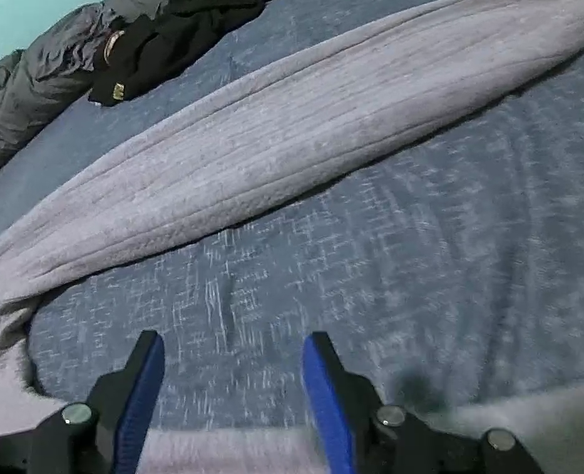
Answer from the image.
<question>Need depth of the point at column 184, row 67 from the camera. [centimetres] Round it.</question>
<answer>approx. 53 centimetres</answer>
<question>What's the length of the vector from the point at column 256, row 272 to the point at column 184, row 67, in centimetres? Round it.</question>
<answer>approx. 43 centimetres</answer>
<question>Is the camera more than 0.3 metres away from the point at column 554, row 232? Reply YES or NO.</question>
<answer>NO</answer>
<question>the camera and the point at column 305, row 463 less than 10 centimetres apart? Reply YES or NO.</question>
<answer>NO</answer>
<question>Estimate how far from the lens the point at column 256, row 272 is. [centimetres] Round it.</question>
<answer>approx. 24 centimetres</answer>
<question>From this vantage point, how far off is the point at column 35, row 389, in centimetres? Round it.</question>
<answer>approx. 27 centimetres</answer>
